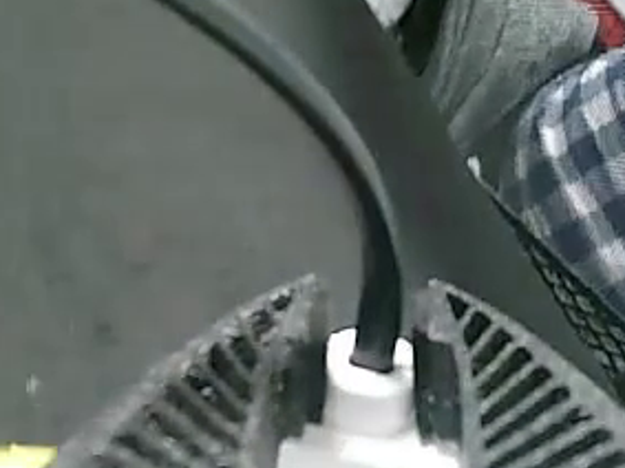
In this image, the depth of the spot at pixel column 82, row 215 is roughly 51.6 cm.
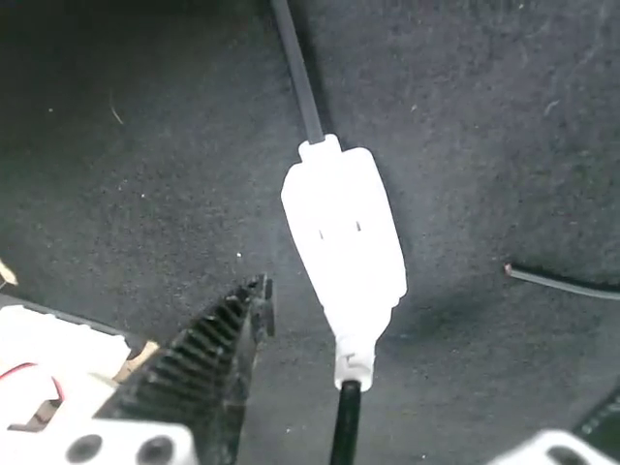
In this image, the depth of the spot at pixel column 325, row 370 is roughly 19.4 cm.
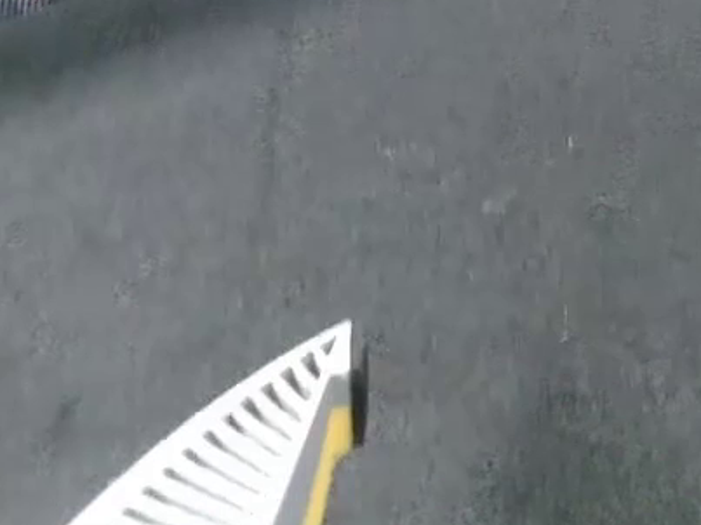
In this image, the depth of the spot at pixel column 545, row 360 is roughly 16.6 cm.
